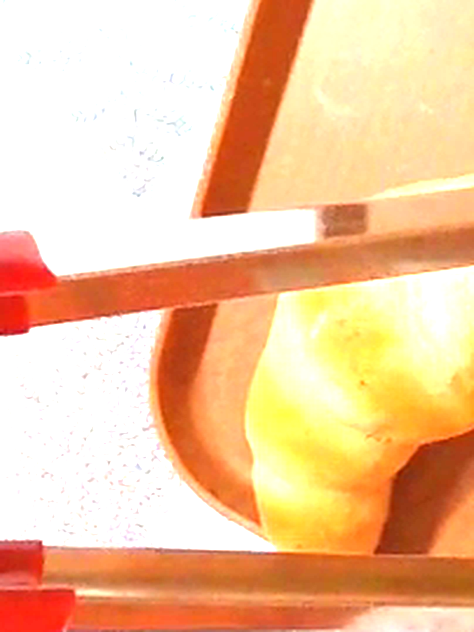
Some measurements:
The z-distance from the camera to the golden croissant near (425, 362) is one hundred seventy-two millimetres.
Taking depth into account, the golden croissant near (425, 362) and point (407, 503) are sixty-two millimetres apart.
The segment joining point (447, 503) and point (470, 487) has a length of seven millimetres.
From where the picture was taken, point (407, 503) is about two hundred twenty-two millimetres away.
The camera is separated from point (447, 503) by two hundred eighteen millimetres.
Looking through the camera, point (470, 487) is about two hundred fourteen millimetres away.
